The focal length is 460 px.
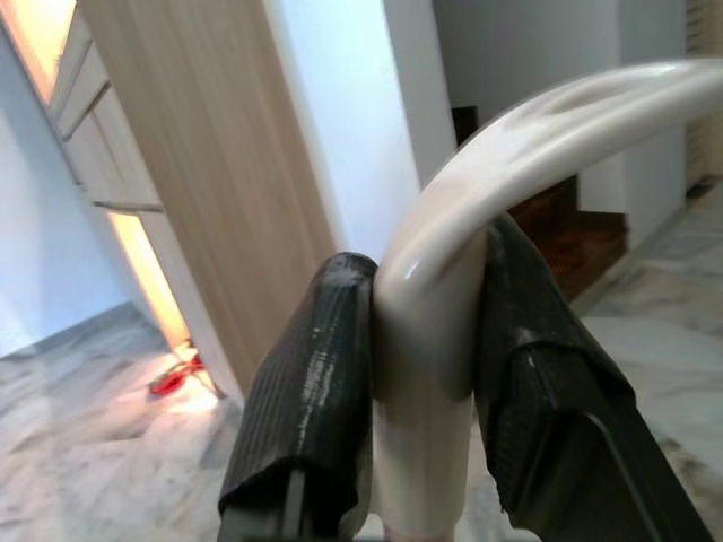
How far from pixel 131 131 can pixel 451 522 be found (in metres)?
1.161

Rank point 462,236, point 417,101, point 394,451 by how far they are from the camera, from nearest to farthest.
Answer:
point 462,236 → point 394,451 → point 417,101

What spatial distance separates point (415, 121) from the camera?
995mm

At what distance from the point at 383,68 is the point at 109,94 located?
65.7 cm

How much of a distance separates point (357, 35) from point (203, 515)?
4.039ft

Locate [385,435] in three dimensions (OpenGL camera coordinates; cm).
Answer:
(0.5, -3.4, -8.9)

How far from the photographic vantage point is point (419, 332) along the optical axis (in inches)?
2.89

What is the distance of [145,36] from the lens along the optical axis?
1048mm

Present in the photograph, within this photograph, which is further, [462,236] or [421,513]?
[421,513]

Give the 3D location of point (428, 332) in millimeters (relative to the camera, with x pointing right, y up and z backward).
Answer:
(11, -11, -73)

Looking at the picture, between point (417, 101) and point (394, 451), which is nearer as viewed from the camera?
point (394, 451)

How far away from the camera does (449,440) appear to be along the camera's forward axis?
0.296ft

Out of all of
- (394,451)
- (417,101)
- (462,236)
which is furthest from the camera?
(417,101)

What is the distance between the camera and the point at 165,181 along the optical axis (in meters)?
1.102

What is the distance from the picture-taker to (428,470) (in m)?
0.093

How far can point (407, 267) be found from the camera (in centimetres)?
6.9

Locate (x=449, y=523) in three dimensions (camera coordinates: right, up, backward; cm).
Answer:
(2.0, -6.1, -10.6)

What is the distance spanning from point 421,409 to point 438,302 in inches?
0.96

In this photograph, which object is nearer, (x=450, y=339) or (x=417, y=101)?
(x=450, y=339)

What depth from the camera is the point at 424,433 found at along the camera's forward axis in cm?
8.7

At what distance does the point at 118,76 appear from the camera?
1.026 metres

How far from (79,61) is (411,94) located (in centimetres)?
88.6
